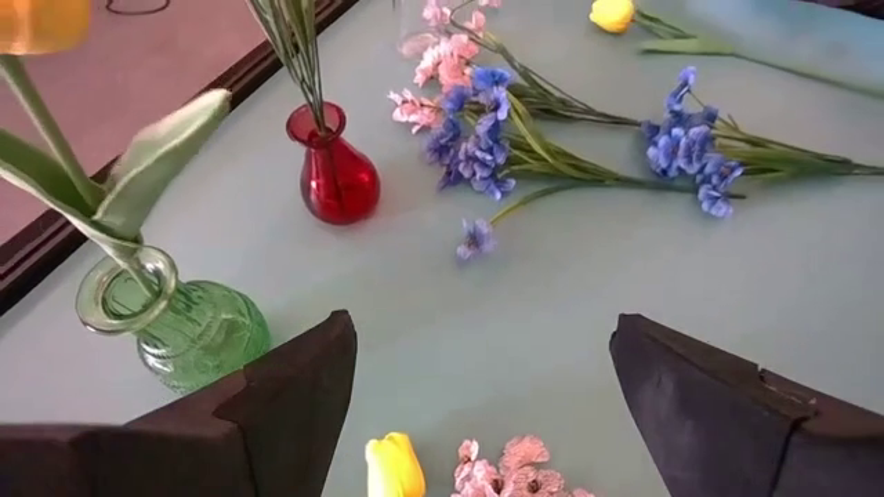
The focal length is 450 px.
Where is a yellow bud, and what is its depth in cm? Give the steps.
Position in the image: (394, 467)
Edges: (367, 467), (419, 463)
Apparent size = √((419 − 367)² + (467 − 463)²) = 52 px
Real size ≈ 3.3 cm
Distance from the camera = focal length × real size ÷ apparent size = 450 × 3.3 ÷ 52 = 28.6 cm
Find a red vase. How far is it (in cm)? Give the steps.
Position in the image: (339, 173)
Edges: (303, 169), (363, 156)
Apparent size = √((363 − 303)² + (169 − 156)²) = 61 px
Real size ≈ 5.0 cm
Distance from the camera = focal length × real size ÷ apparent size = 450 × 5.0 ÷ 61 = 36.9 cm
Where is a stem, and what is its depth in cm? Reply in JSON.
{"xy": [87, 191], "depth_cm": 14.8}
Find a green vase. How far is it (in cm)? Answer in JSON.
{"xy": [198, 325], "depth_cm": 26.5}
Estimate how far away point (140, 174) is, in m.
0.141
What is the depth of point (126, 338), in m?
0.351
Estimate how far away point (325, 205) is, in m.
0.369
